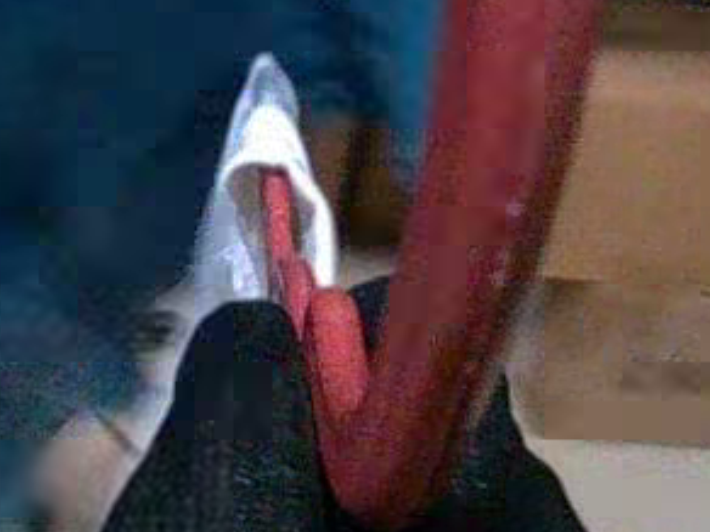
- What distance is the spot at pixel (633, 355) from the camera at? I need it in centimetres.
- 98.8 cm.
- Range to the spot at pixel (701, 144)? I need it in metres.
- 0.871 m.
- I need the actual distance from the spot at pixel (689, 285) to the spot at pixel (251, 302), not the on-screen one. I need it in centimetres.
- 91.8 cm.
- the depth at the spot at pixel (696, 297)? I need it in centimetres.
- 95.2 cm.
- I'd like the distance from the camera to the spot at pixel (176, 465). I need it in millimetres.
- 65 mm.
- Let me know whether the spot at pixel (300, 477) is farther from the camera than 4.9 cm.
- Yes.
